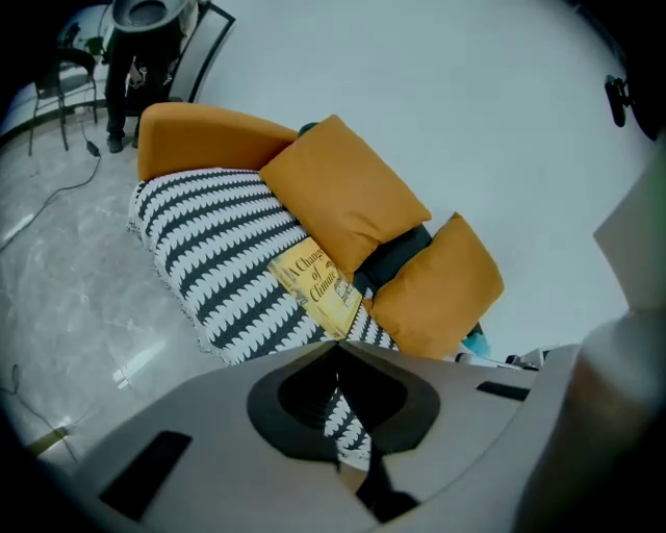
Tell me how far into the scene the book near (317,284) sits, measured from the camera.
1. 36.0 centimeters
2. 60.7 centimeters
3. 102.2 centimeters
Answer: 1
